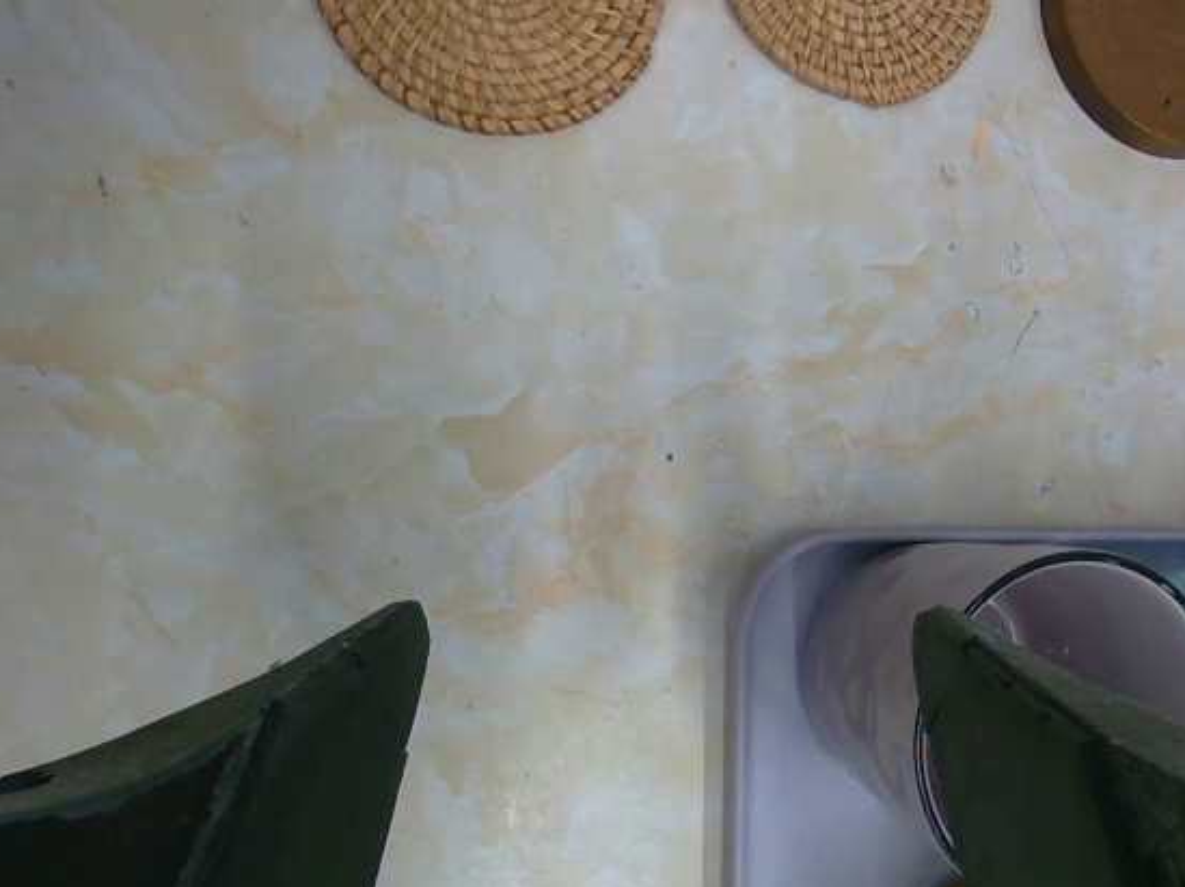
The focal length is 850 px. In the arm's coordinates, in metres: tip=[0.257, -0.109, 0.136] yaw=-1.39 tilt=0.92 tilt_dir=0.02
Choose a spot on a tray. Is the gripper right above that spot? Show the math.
Tray: at (834, 875)
Going straight down, the gripper lands at: (598, 592)
Error right in the image ~ 0.081 m
Error up in the image ~ -0.098 m
Image right, in the arm's axes = (cos(yaw), sin(yaw)) = (cos(-1.39), sin(-1.39)) = (0.180, -0.984)
Image up, in the arm's axes = (-sin(yaw), cos(yaw)) = (0.984, 0.180)
Move = error right * image right + error up * image up = 0.081 * (0.180, -0.984) + (-0.098) * (0.984, 0.180) = (-0.082, -0.097) m
Target = tip + move = (0.257, -0.109) + (-0.082, -0.097) = (0.175, -0.206) m
Length of the move = sqrt((-0.082)**2 + (-0.097)**2) = 0.127 m
Lined up (within 0.02 m)? 0.127 >= 0.02, so no
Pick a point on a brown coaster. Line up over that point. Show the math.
Brown coaster: at (484, 65)
Going straight down, the gripper lands at: (598, 592)
Error right in the image ~ -0.036 m
Error up in the image ~ 0.159 m
Image right, in the arm's axes = (cos(yaw), sin(yaw)) = (cos(-1.39), sin(-1.39)) = (0.180, -0.984)
Image up, in the arm's axes = (-sin(yaw), cos(yaw)) = (0.984, 0.180)
Move = error right * image right + error up * image up = -0.036 * (0.180, -0.984) + 0.159 * (0.984, 0.180) = (0.150, 0.064) m
Target = tip + move = (0.257, -0.109) + (0.150, 0.064) = (0.407, -0.045) m
Length of the move = sqrt(0.150**2 + 0.064**2) = 0.163 m
Lined up before moving (within 0.02 m)? 0.163 >= 0.02, so no
